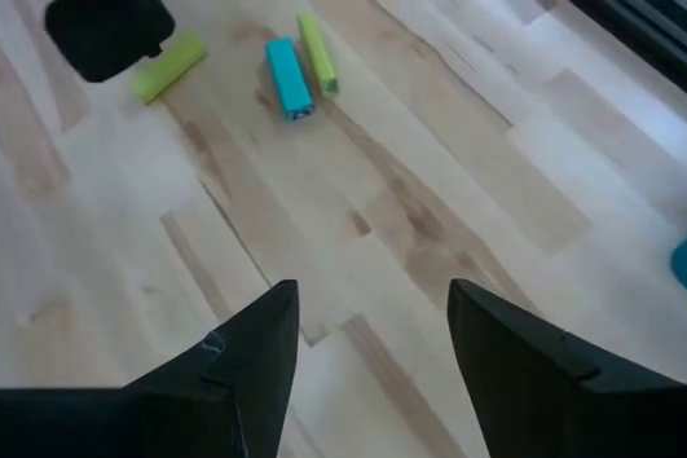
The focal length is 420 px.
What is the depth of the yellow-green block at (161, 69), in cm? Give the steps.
True size ≈ 7.9 cm
Edges: (133, 94), (199, 38)
Apparent size = sqrt((199 - 133)^2 + (94 - 38)^2) = 87 px
Depth = focal length * true size / apparent size = 420 * 7.9 / 87 = 38.1 cm
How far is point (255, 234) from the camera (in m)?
0.33
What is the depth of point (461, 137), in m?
0.34
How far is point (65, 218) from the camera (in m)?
0.34
